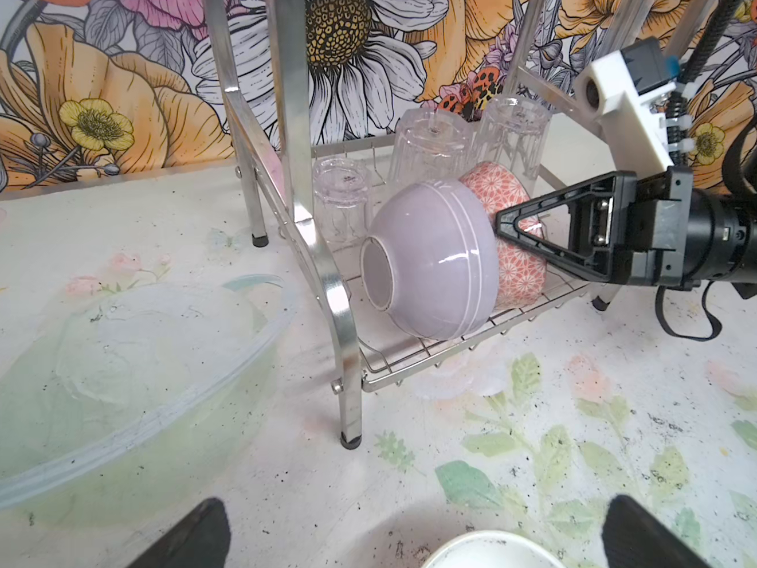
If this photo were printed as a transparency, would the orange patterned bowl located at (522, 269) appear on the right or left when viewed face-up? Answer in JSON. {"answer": "right"}
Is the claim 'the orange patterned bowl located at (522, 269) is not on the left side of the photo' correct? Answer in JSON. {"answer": "yes"}
